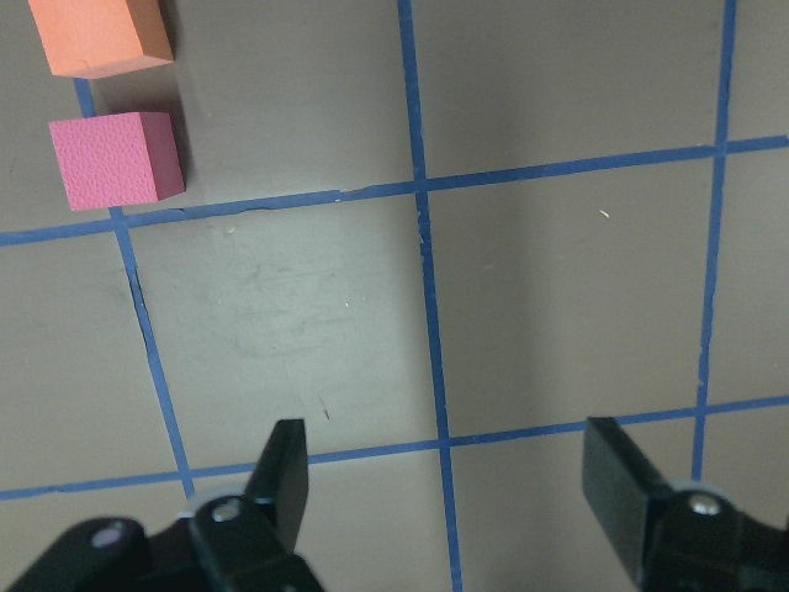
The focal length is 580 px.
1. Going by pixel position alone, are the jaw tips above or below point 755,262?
Below.
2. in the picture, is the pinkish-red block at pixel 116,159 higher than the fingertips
Yes.
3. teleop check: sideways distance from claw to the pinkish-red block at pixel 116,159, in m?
Left: 0.209m.
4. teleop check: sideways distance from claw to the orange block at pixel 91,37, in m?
Left: 0.213m.
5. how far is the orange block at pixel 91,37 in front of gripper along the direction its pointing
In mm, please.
Around 234mm.
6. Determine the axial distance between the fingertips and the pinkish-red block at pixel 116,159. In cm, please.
Around 24.1cm.
